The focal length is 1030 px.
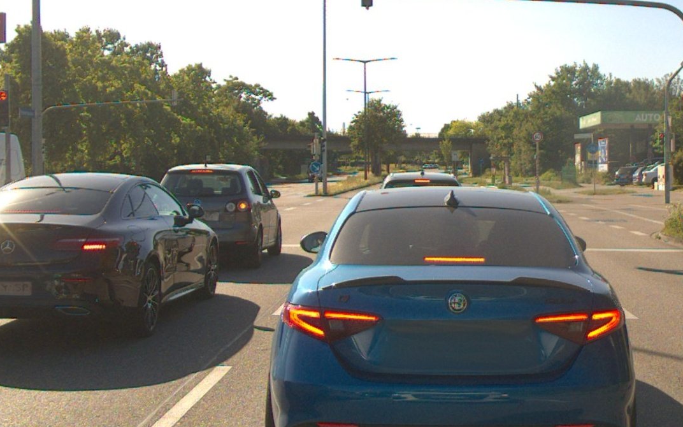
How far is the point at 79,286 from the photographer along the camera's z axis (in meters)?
8.80

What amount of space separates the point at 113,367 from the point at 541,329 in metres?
4.54

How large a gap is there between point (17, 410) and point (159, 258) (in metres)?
3.23

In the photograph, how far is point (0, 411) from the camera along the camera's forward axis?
687cm

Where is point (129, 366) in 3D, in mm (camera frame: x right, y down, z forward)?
(-1654, 1139, 8351)

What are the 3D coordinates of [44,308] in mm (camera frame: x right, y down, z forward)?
(-2407, 732, 8746)

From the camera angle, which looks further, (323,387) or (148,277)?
(148,277)

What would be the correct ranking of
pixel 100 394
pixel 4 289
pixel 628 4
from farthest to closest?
pixel 628 4 → pixel 4 289 → pixel 100 394

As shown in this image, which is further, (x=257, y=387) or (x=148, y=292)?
(x=148, y=292)

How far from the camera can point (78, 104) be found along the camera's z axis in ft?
238

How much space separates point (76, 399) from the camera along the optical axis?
23.4 ft

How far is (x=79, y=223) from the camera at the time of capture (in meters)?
8.99

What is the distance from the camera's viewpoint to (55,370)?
8.23 metres

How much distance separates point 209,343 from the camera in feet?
30.7

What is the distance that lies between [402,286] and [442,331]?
0.27 meters

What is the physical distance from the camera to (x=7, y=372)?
832cm

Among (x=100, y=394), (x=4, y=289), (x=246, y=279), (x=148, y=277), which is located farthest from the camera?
(x=246, y=279)

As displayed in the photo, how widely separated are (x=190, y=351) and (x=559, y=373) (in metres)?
4.90

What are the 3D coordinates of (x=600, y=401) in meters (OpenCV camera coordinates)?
(1.14, 0.79, 4.49)

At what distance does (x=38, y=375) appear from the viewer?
8099mm

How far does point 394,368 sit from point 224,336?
5348 millimetres

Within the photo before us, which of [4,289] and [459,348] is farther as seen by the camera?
[4,289]

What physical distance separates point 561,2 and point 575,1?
0.32 meters
